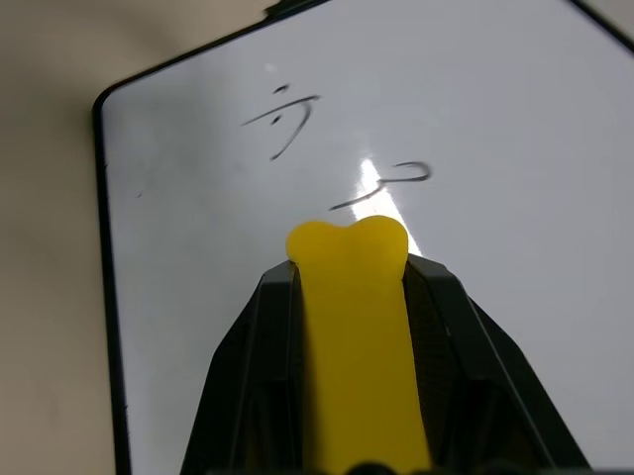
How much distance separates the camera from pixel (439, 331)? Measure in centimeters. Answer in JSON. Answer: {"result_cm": 7.0}
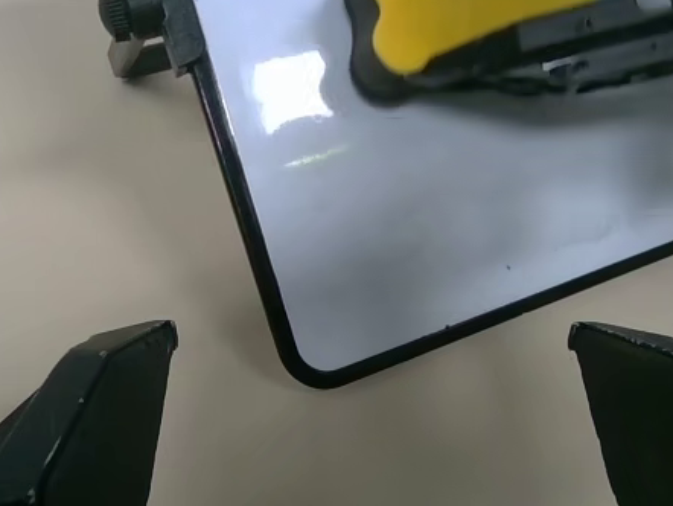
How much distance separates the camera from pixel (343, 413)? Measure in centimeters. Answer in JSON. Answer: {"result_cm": 16.1}
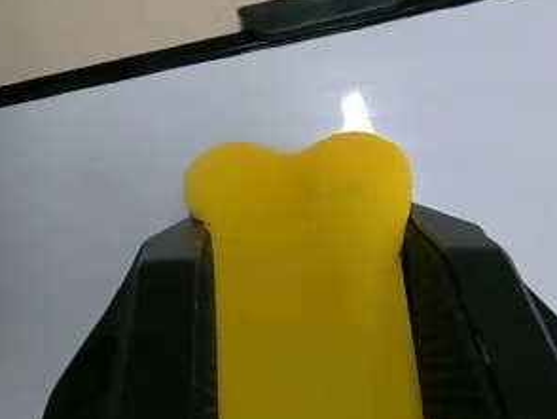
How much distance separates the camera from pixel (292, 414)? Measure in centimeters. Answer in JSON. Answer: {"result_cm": 8.4}
